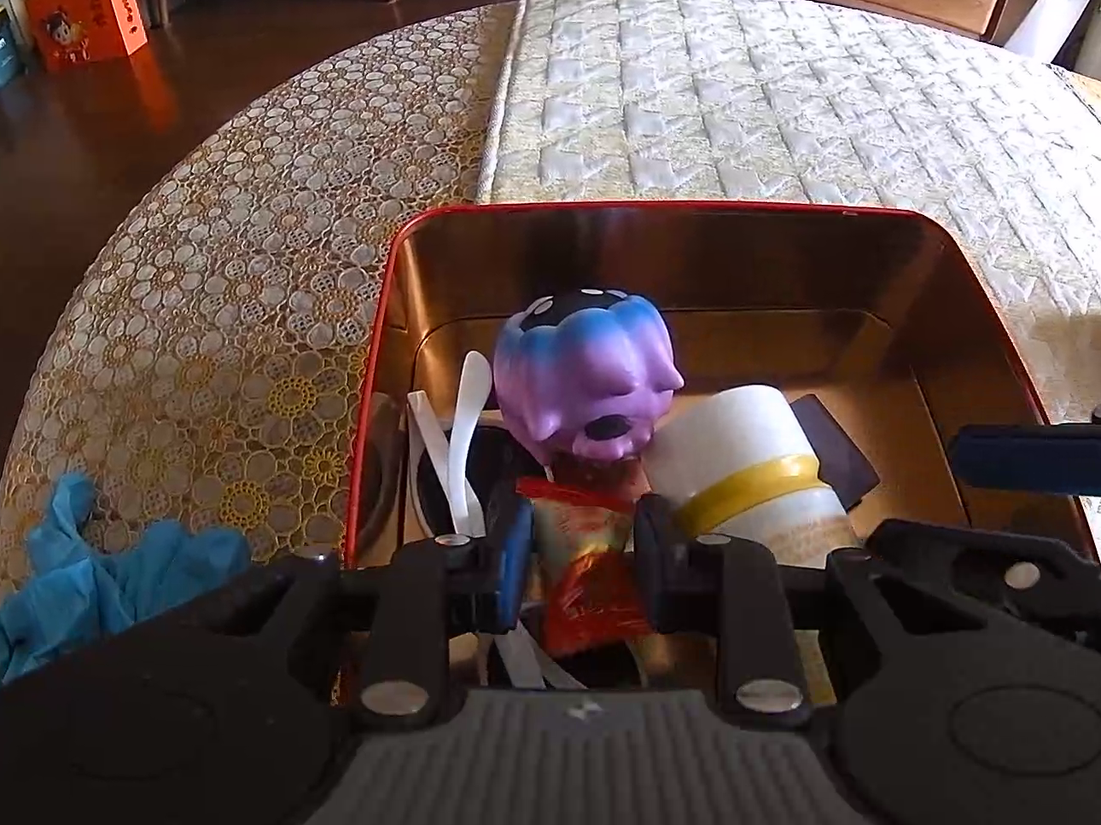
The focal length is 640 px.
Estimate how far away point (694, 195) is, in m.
0.291
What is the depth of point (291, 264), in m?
0.264
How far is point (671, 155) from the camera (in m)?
0.309
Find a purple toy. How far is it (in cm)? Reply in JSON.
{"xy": [587, 375], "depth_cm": 16.3}
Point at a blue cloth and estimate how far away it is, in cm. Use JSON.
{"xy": [84, 595], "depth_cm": 13.3}
